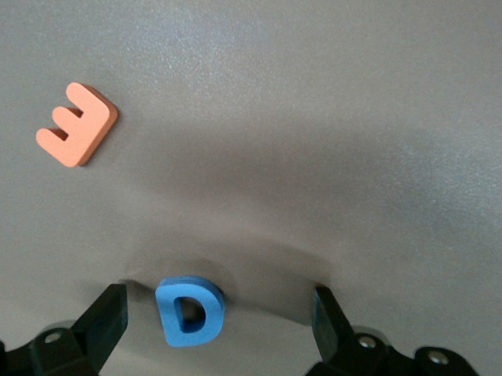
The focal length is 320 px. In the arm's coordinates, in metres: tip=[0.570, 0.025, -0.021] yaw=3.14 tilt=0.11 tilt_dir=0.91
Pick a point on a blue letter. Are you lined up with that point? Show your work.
Blue letter: at (182, 334)
Where the gripper would land: (219, 302)
Offset right in the image ≈ -0.014 m
Offset up in the image ≈ -0.003 m
Image right, in the arm's axes = (cos(yaw), sin(yaw)) = (cos(3.14), sin(3.14)) = (-1.000, 0.002)
Image up, in the arm's axes = (-sin(yaw), cos(yaw)) = (-0.002, -1.000)
Move = offset right × image right + offset up × image up = -0.014 × (-1.000, 0.002) + (-0.003) × (-0.002, -1.000) = (0.014, 0.003) m
New position = tip + move = (0.570, 0.025) + (0.014, 0.003) = (0.584, 0.028) m
Distance to move = √(0.014² + 0.003²) = 0.014 m
Lined up (within 0.02 m)? 0.014 < 0.02, so yes
